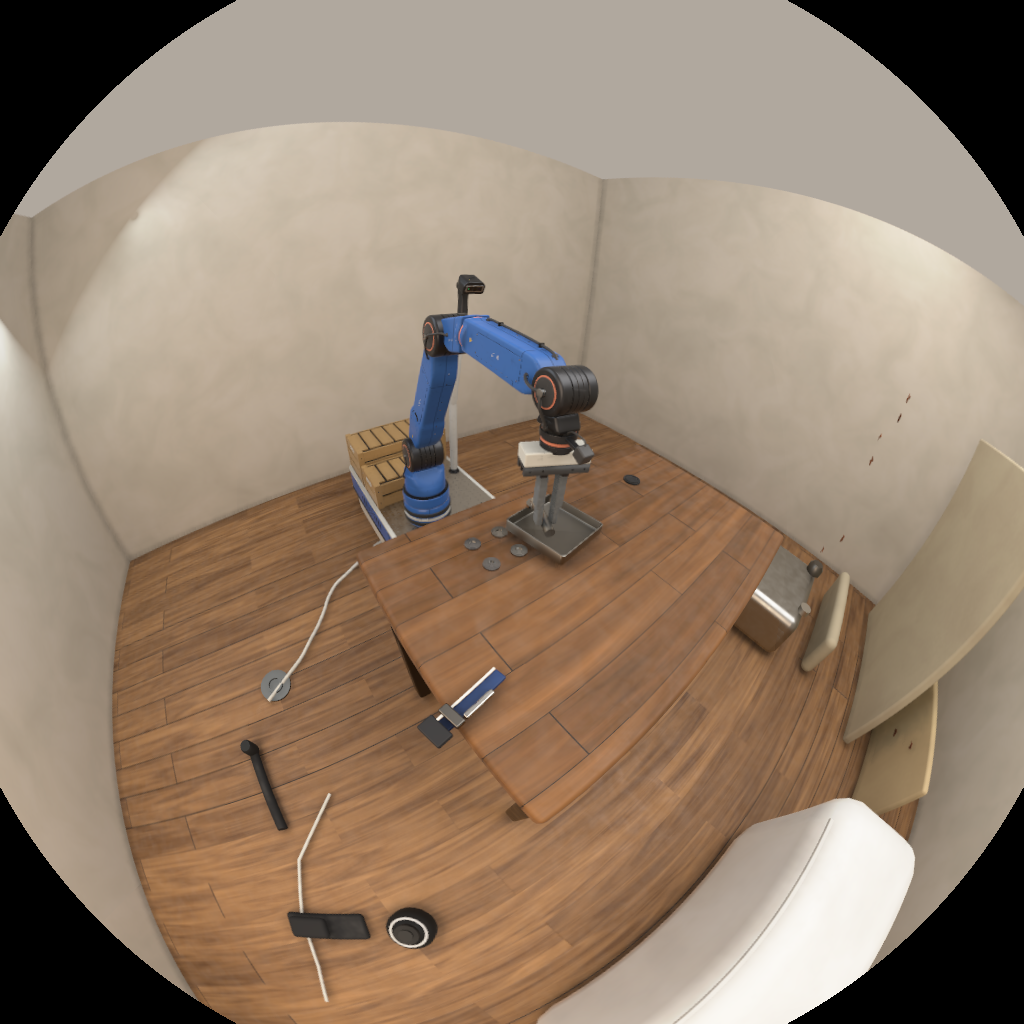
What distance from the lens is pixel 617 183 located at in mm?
1922

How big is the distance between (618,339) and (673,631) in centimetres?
278.9

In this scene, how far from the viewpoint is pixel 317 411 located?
191.1 centimetres

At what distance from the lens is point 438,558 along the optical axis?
701 mm

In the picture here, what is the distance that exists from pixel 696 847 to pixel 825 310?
9.155 ft

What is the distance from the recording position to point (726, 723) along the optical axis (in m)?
1.055

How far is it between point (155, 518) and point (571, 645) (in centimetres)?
254.7

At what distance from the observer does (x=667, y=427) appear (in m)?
2.651

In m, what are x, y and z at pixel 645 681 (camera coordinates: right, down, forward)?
(0.221, 0.281, 0.505)

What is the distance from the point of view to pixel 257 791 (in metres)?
0.712

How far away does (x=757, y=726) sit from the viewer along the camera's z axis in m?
1.020

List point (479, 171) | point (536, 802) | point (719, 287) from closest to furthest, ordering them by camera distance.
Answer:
1. point (536, 802)
2. point (479, 171)
3. point (719, 287)

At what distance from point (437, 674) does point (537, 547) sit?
0.333 metres

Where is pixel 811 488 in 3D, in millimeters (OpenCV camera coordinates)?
(2068, -162, 1796)

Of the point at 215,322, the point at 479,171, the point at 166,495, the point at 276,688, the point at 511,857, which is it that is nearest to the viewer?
the point at 511,857

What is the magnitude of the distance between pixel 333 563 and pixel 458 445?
139.0cm

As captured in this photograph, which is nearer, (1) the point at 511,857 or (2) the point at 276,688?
(1) the point at 511,857

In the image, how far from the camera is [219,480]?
1.662 meters

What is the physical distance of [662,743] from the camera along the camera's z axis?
1.021m

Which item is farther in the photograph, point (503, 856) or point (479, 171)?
point (479, 171)

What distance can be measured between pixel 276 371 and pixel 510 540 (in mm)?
1830

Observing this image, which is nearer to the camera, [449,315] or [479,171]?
[449,315]

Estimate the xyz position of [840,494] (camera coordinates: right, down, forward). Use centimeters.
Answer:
(220.4, -11.7, 161.6)
